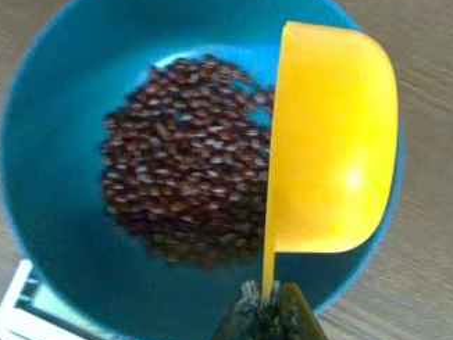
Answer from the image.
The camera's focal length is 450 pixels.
wondering how long the yellow scoop is
a) 5.3 centimetres b) 2.5 centimetres
Answer: a)
For this image, determine the depth of the bowl.
a) 95.6 centimetres b) 20.8 centimetres c) 44.6 centimetres d) 204.9 centimetres
Answer: b)
Which one's further back, the yellow scoop or the beans?
a) the beans b) the yellow scoop
Answer: a)
